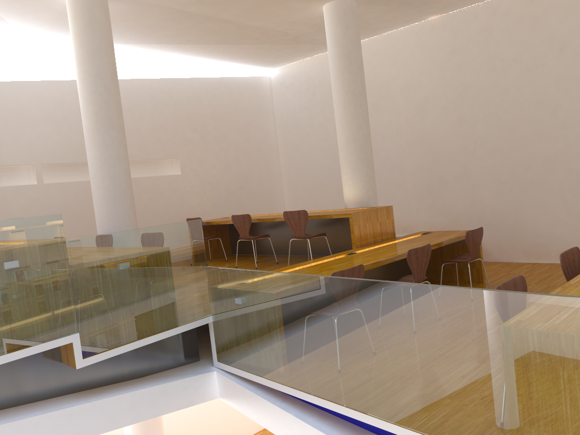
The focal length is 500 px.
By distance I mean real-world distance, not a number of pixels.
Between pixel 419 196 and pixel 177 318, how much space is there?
16.0 feet

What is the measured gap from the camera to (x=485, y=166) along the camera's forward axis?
269 inches

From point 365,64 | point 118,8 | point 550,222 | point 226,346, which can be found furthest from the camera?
point 365,64

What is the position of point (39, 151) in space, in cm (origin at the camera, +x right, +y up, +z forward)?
(-330, 87, 663)

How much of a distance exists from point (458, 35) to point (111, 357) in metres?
6.03

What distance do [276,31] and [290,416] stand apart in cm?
557

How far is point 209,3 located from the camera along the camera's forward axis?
593 centimetres

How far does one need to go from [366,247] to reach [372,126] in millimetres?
3310

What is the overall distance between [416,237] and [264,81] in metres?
5.09

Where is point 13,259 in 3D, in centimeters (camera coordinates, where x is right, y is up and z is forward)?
(-162, -25, 293)

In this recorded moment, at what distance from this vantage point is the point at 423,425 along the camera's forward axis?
2.51 m

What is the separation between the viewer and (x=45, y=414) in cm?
299

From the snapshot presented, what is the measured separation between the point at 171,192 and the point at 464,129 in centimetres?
449

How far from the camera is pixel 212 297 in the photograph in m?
3.96

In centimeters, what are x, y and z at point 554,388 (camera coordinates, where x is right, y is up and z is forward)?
(105, -68, 199)

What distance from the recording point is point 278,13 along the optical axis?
21.2 ft

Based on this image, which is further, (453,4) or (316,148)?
(316,148)

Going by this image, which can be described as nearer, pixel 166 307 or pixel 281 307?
pixel 281 307

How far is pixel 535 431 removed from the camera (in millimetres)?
2073

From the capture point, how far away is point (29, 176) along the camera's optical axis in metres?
6.73

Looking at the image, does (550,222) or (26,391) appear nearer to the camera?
(26,391)

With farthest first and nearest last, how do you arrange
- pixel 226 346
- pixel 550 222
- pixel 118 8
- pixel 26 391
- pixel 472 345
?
pixel 550 222, pixel 118 8, pixel 226 346, pixel 26 391, pixel 472 345

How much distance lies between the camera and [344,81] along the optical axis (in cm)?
620
